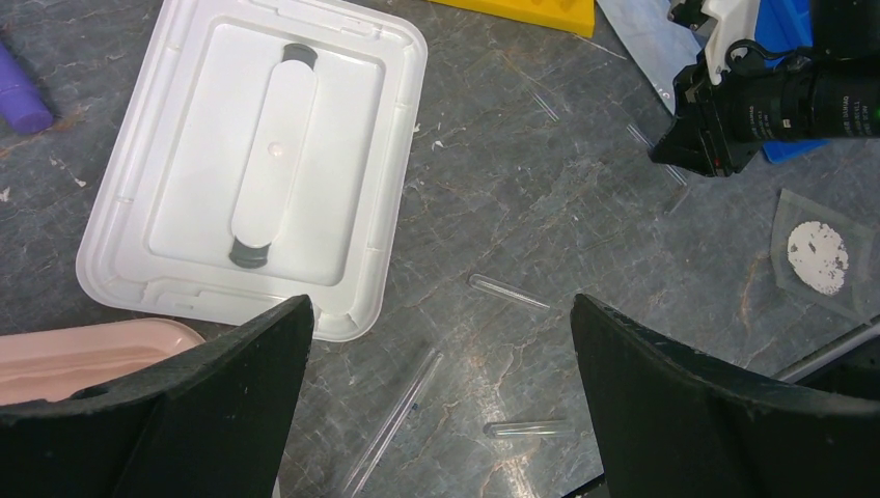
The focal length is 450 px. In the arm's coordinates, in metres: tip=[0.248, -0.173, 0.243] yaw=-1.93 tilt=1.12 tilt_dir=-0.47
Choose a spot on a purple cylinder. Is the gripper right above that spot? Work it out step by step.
Purple cylinder: pixel (26, 113)
Where the gripper would land: (379, 334)
Gap right in the picture ≈ -0.258 m
Gap up in the picture ≈ 0.153 m
Picture right, in the arm's axes = (cos(yaw), sin(yaw)) = (cos(-1.93), sin(-1.93)) = (-0.352, -0.936)
Picture up, in the arm's axes = (-sin(yaw), cos(yaw)) = (0.936, -0.352)
Move = gap right × picture right + gap up × picture up = -0.258 × (-0.352, -0.936) + 0.153 × (0.936, -0.352) = (0.234, 0.188) m
Goal = tip + move = (0.248, -0.173) + (0.234, 0.188) = (0.482, 0.015) m
Distance to move = √(0.234² + 0.188²) = 0.300 m
Lined up (within 0.02 m)? 0.300 ≥ 0.02, so no
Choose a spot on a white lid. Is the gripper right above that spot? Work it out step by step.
White lid: pixel (257, 165)
Where the gripper would land: (379, 334)
Gap right in the picture ≈ -0.104 m
Gap up in the picture ≈ 0.136 m
Picture right, in the arm's axes = (cos(yaw), sin(yaw)) = (cos(-1.93), sin(-1.93)) = (-0.352, -0.936)
Picture up, in the arm's axes = (-sin(yaw), cos(yaw)) = (0.936, -0.352)
Move = gap right × picture right + gap up × picture up = -0.104 × (-0.352, -0.936) + 0.136 × (0.936, -0.352) = (0.164, 0.049) m
Goal = tip + move = (0.248, -0.173) + (0.164, 0.049) = (0.412, -0.124) m
Distance to move = √(0.164² + 0.049²) = 0.171 m
Lined up (within 0.02 m)? 0.171 ≥ 0.02, so no
